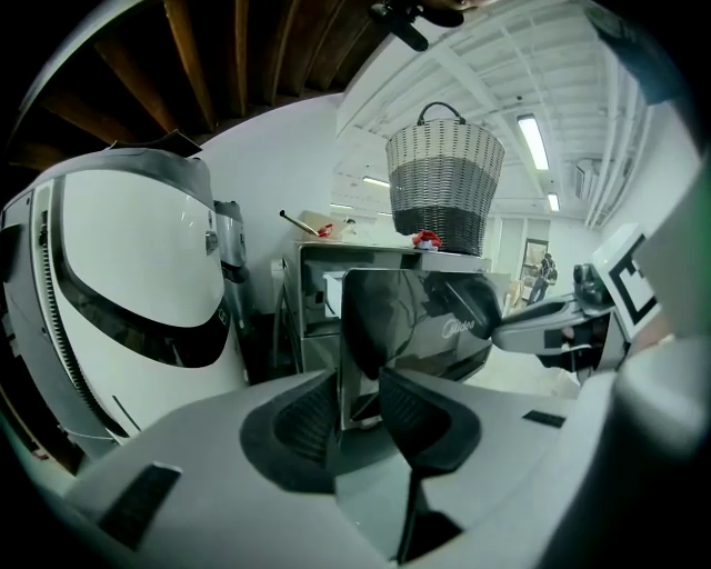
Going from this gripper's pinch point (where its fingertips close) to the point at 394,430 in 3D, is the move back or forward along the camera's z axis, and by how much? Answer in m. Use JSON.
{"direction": "back", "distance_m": 0.029}

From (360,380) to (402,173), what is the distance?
23.51 inches

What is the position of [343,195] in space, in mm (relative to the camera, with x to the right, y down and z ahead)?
(-360, -2644, 4605)

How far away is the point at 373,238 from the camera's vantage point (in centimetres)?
44.5

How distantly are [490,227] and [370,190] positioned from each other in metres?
3.93

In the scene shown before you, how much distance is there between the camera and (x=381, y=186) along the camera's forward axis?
400.0 centimetres

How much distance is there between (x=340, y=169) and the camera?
3.44m

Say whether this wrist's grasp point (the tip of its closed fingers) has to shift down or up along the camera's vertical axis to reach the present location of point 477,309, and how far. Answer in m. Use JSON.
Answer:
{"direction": "up", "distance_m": 0.030}

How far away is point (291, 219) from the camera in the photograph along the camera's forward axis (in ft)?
2.84

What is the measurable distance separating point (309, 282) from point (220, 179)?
62.61 inches

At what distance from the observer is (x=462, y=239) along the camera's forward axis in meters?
0.45

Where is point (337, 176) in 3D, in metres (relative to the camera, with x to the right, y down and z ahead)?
(-0.456, -2.619, 3.627)

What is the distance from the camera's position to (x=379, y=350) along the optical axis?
0.11m

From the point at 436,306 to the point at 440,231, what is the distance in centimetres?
43.3

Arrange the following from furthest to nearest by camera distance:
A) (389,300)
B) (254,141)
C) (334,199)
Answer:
(334,199) > (254,141) > (389,300)

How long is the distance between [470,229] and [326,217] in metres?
1.42

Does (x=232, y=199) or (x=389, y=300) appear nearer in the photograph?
(x=389, y=300)

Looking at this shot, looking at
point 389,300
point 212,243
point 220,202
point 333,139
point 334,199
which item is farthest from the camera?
point 334,199

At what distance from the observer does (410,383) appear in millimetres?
80

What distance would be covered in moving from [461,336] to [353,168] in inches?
163.79

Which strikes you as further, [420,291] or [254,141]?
[254,141]

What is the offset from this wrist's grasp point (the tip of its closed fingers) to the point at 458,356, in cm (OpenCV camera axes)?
(8.8, 1.5, 2.6)

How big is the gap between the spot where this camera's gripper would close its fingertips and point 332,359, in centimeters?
16.9

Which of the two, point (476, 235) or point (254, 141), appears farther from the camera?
point (254, 141)

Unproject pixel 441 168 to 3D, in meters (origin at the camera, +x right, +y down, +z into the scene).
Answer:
(0.251, -0.341, 0.402)

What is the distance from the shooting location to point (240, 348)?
0.62 meters

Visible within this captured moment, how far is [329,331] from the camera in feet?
0.82
